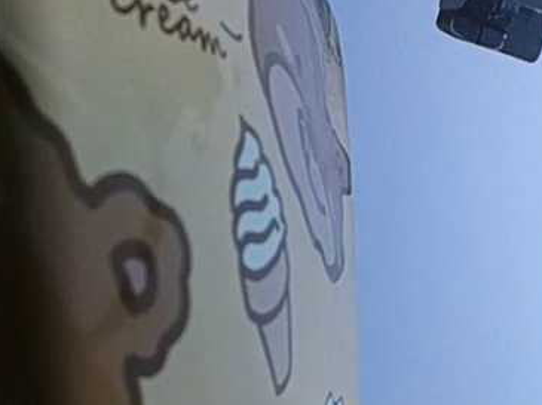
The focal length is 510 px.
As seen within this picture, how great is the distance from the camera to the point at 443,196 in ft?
1.576

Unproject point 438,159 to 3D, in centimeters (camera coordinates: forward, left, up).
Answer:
(47.6, -16.4, 4.4)

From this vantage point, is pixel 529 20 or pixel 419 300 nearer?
pixel 529 20

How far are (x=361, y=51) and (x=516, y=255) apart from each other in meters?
0.257

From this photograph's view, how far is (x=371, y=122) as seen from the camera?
18.98 inches

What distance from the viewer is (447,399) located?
0.506 m

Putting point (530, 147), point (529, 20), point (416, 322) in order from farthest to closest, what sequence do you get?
point (416, 322)
point (530, 147)
point (529, 20)

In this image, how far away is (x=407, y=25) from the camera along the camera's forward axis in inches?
18.26

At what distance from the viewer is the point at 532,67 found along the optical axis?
447mm

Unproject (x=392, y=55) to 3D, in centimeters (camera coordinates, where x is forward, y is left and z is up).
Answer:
(47.0, -11.9, 14.4)

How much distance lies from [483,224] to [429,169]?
0.078 metres

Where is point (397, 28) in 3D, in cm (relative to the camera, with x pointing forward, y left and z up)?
(46.6, -12.4, 17.1)

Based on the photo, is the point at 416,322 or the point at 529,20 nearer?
the point at 529,20

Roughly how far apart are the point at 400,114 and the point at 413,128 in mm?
18

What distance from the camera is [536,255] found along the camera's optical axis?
18.57 inches

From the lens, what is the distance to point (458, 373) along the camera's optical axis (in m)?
0.501

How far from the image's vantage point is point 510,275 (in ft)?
1.572

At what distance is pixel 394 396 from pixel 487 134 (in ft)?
0.969

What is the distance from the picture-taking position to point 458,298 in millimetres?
491

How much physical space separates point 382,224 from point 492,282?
133 millimetres

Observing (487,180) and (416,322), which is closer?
(487,180)

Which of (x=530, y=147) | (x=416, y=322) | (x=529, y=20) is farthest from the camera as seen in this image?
(x=416, y=322)
